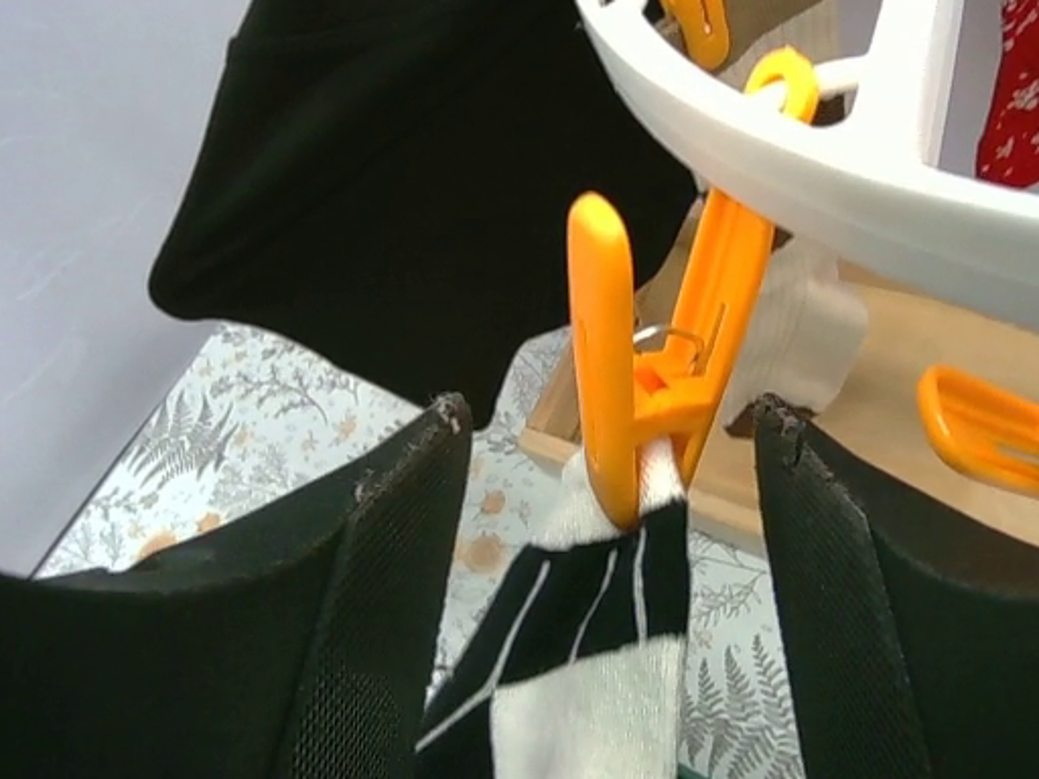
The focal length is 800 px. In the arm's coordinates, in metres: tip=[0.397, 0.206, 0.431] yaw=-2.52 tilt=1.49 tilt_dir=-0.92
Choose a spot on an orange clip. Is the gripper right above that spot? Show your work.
Orange clip: at (619, 416)
Going straight down, the gripper lands at: (832, 723)
Error right in the image ~ 0.011 m (as if seen from straight overhead; perspective puts the point's pixel left of the landing spot)
Error up in the image ~ -0.017 m (as if seen from straight overhead; perspective puts the point's pixel above the landing spot)
Image right, in the arm's axes = (cos(yaw), sin(yaw)) = (cos(-2.52), sin(-2.52)) = (-0.813, -0.582)
Image up, in the arm's axes = (-sin(yaw), cos(yaw)) = (0.582, -0.813)
Move = error right * image right + error up * image up = 0.011 * (-0.813, -0.582) + (-0.017) * (0.582, -0.813) = (-0.019, 0.007) m
New position = tip + move = (0.397, 0.206) + (-0.019, 0.007) = (0.378, 0.213) m
Distance to move = sqrt((-0.019)**2 + 0.007**2) = 0.02025 m
Lined up (within 0.02 m)? 0.02025 >= 0.02, so no
